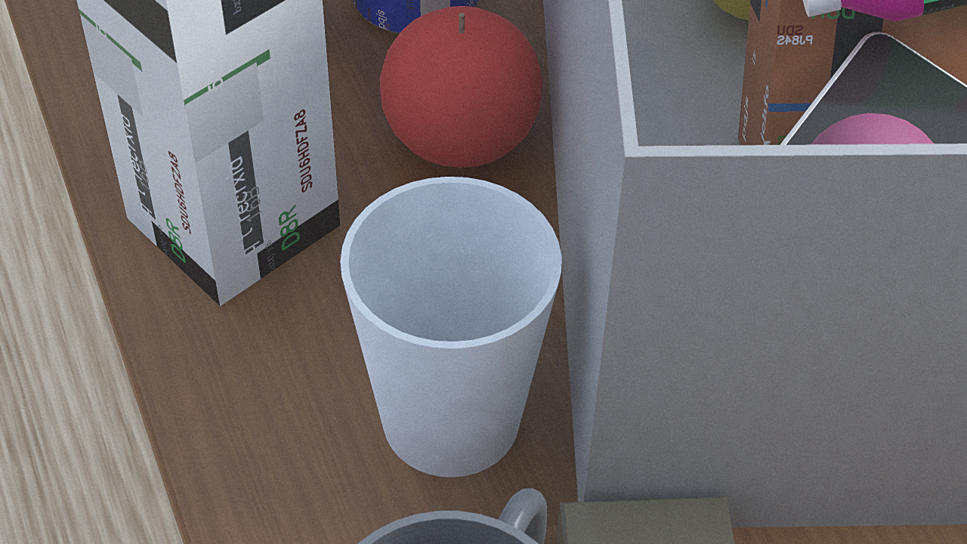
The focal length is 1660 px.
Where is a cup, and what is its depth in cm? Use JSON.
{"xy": [451, 292], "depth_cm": 68.2}
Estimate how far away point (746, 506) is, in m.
0.656
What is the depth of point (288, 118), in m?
0.687
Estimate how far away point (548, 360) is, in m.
0.719
